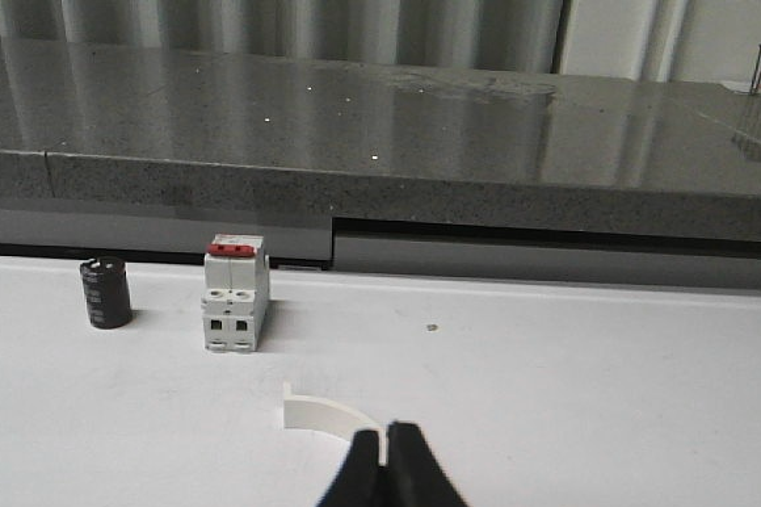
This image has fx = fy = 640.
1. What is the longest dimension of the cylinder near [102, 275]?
It's about 5.2 cm long.
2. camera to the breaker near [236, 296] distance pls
Around 45.0 cm.
